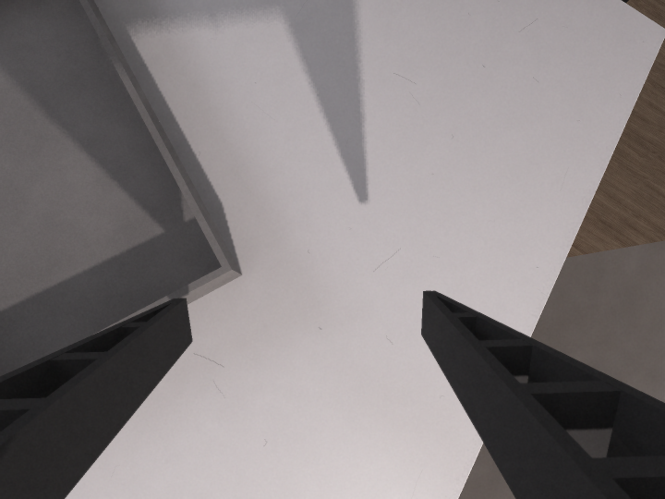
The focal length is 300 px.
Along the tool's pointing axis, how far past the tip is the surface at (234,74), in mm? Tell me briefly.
Estimated 88 millimetres.
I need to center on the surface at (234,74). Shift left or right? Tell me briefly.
Left, no doubt.
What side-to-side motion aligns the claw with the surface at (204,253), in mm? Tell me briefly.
Just about 54 millimetres left.
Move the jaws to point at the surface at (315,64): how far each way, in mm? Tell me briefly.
You'd go 1 millimetre right and 117 millimetres up.
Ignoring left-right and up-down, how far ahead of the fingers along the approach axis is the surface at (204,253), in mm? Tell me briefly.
Around 42 millimetres to go.
